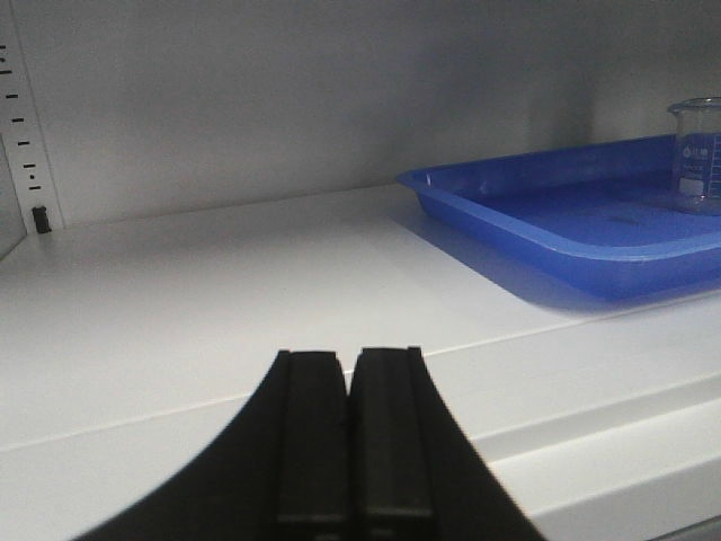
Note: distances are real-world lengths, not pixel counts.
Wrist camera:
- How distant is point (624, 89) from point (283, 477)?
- 0.686 m.
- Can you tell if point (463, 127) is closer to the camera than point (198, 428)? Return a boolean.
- False
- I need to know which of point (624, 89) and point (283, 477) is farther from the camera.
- Point (624, 89).
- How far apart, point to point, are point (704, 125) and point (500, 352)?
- 0.279 m.
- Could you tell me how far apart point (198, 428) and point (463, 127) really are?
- 0.479 m.
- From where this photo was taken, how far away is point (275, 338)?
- 0.263 m.
